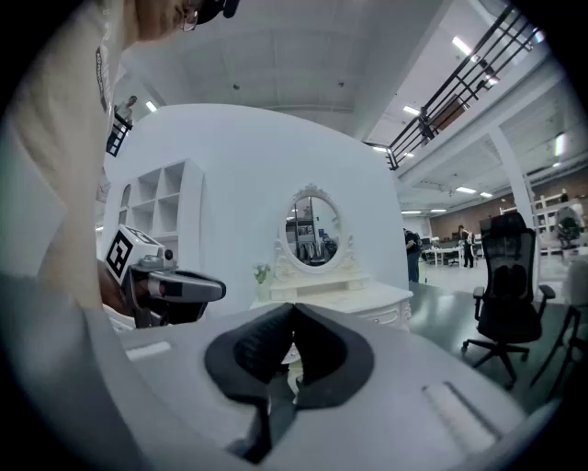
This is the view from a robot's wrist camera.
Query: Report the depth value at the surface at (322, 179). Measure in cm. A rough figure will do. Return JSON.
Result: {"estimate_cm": 121}
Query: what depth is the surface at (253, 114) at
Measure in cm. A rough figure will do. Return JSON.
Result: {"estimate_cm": 129}
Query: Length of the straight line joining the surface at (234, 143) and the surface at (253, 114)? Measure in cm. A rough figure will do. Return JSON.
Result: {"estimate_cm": 48}
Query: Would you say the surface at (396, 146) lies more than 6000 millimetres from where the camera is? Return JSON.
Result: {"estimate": false}
